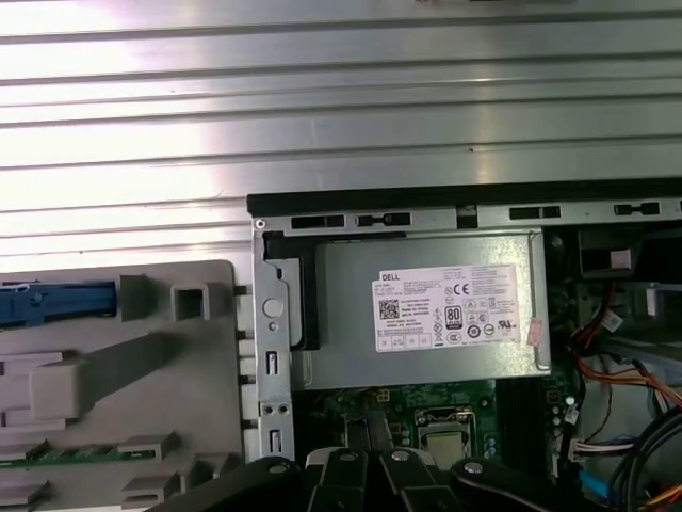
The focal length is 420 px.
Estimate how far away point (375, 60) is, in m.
0.39
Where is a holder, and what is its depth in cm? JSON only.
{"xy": [127, 363], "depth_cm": 30.1}
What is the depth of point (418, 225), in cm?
21.4
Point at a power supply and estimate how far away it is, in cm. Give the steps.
Location: (425, 321)
Edges: (317, 303), (544, 291)
Size in the image = √((544 − 317)² + (303 − 291)²) = 227 px
Actual size ≈ 12.1 cm
Distance from the camera = focal length × actual size ÷ size in the image = 420 × 12.1 ÷ 227 = 22.4 cm
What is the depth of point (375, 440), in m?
0.13
